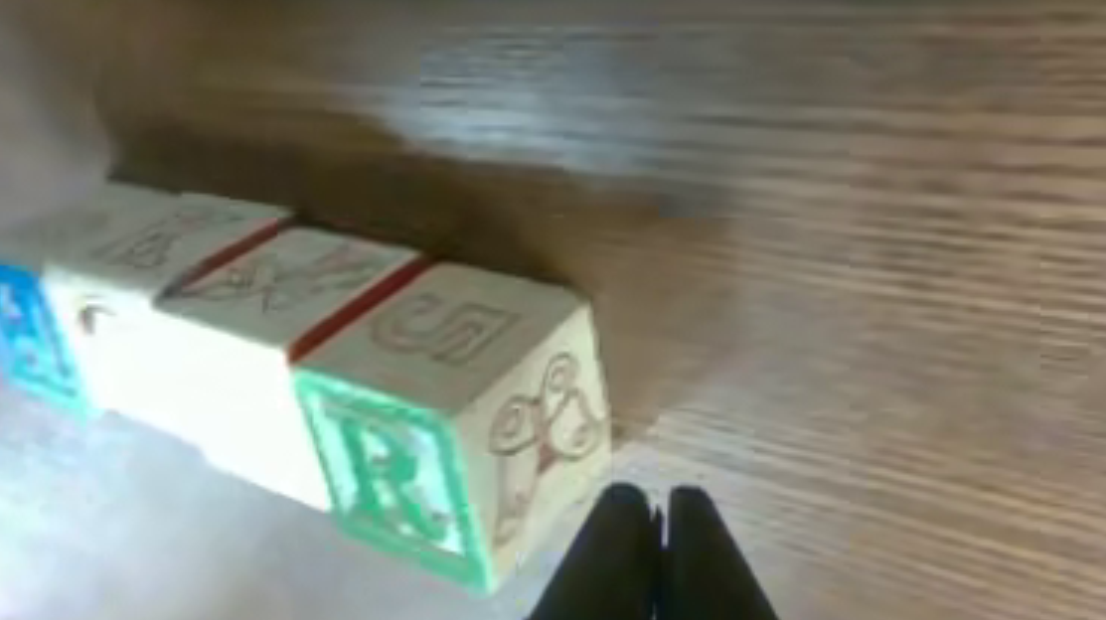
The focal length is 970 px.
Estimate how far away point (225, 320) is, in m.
0.14
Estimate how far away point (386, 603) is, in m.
0.21
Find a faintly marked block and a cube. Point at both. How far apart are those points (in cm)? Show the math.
Faintly marked block: pixel (237, 320), depth: about 13.6 cm
Cube: pixel (451, 388), depth: about 12.1 cm
Offset in the image plane: about 3.4 cm
Depth offset = 13.6 - 12.1 = 1.5 cm
Straight-line distance = sqrt(offset in the image plane^2 + depth offset^2) = sqrt(3.4^2 + 1.5^2) = 3.7 cm
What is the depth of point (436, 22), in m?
0.13
